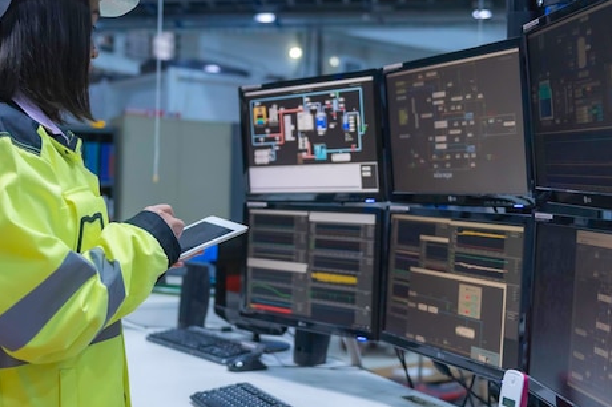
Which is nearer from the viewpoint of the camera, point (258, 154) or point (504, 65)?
point (504, 65)

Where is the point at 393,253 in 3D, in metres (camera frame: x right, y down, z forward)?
(0.21, 0.12, 1.77)

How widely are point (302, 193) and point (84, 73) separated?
93 cm

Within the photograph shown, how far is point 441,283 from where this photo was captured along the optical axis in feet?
5.29

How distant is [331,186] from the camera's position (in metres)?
1.94

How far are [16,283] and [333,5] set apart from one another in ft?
11.9

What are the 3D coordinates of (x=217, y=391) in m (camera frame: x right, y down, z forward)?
(-0.22, 0.46, 1.72)

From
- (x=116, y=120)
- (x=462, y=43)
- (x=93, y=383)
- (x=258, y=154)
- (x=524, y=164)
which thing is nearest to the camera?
(x=93, y=383)

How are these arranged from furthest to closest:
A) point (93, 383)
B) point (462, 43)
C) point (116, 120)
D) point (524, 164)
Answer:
1. point (462, 43)
2. point (116, 120)
3. point (524, 164)
4. point (93, 383)

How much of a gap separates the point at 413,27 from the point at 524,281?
357 cm

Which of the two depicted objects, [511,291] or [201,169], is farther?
[201,169]

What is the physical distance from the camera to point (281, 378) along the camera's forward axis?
1.98 metres

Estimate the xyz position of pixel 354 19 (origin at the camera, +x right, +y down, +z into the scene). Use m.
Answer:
(0.30, -1.16, 4.43)

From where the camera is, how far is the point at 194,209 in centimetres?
445

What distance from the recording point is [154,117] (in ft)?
14.4

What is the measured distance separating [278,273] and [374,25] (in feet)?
9.73

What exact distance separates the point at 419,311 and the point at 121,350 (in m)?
0.72

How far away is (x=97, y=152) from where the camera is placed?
14.1 feet

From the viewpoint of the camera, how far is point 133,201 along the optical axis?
4.32m

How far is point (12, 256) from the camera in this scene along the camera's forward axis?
37.7 inches

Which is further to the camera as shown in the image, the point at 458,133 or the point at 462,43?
the point at 462,43

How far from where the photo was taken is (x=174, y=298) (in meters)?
2.92

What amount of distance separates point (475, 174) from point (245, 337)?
1.21m
